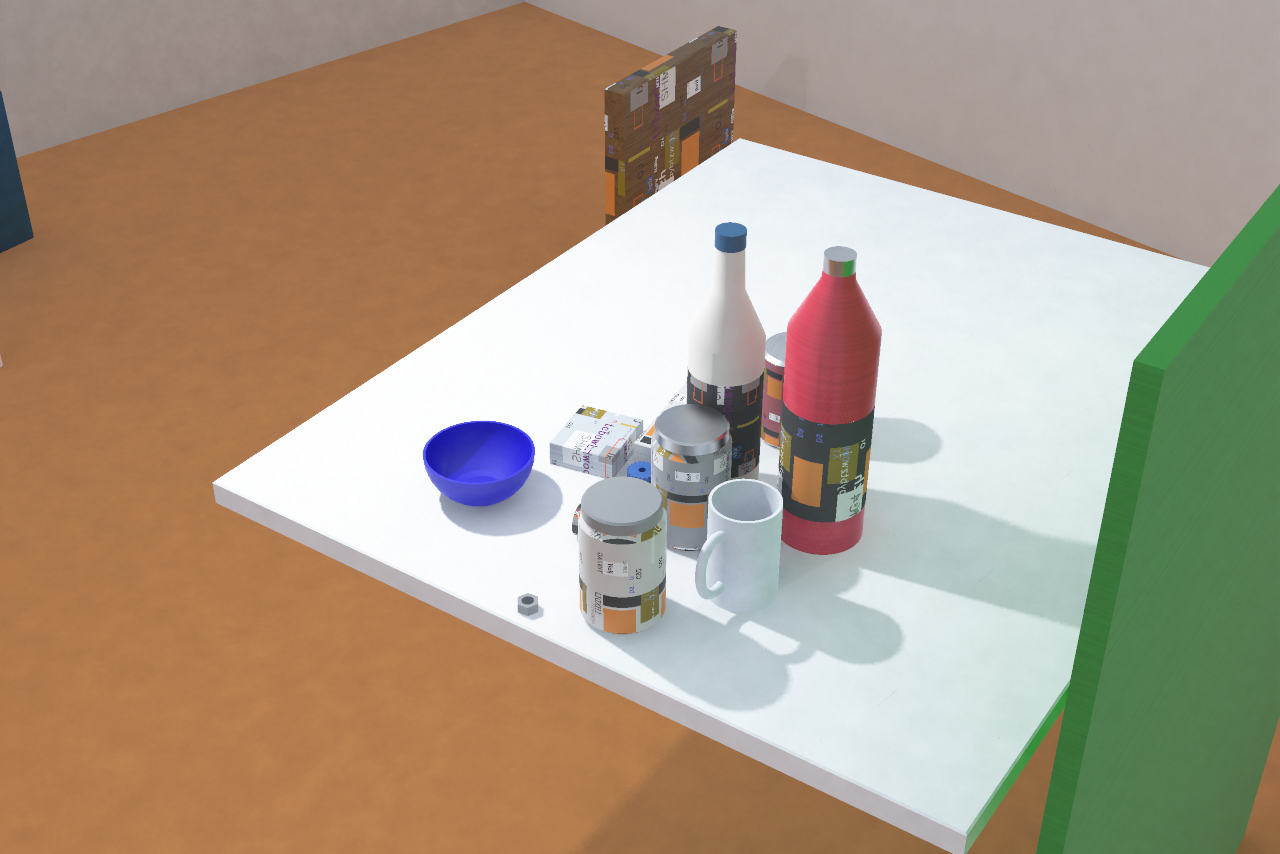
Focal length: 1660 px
Prompt: Camera distance of the jar near 689,468, in m?
Response: Approximately 1.6 m.

Prompt: What's the camera's distance to the bottle near 730,352, in m?
Response: Approximately 1.6 m.

Prompt: At what distance from the camera does the box near 595,442 appear, in m?
Response: Approximately 1.8 m.

Prompt: Could you estimate how far the nut near 527,604 is from the camera, in m?
Response: Approximately 1.6 m.

Prompt: From the nut near 527,604, how far is the bottle near 730,352, in m?
Response: Approximately 0.3 m.

